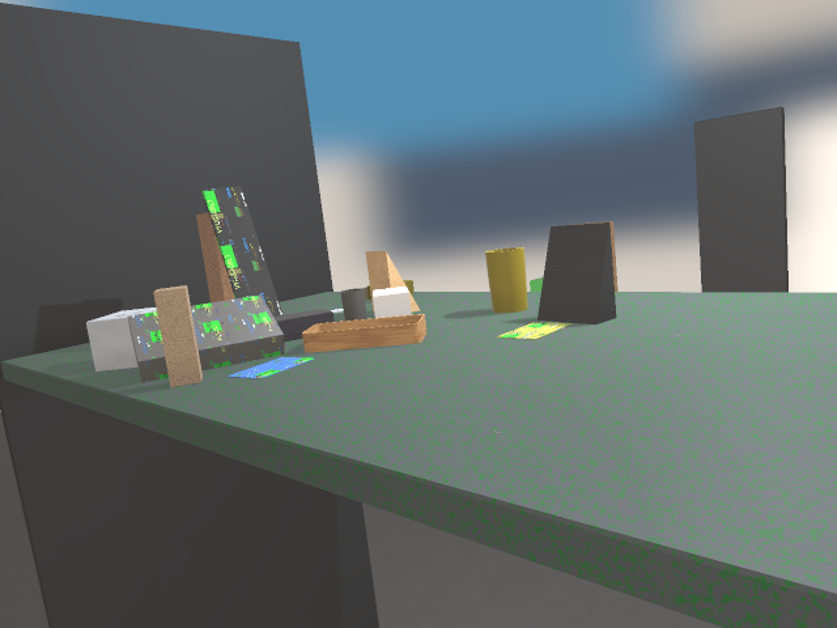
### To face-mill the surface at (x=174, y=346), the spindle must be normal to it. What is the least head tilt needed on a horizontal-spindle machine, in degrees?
0

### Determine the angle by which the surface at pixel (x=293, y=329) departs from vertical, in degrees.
0

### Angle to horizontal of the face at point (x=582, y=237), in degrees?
70

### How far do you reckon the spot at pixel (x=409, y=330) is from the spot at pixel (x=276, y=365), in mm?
161

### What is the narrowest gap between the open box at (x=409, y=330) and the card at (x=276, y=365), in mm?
26

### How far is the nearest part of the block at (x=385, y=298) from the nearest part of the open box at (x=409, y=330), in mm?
47

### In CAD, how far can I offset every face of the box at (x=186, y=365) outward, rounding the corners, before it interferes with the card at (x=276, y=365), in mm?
28

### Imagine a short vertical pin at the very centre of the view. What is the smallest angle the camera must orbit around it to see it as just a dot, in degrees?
81

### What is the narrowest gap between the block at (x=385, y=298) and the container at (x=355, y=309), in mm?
33

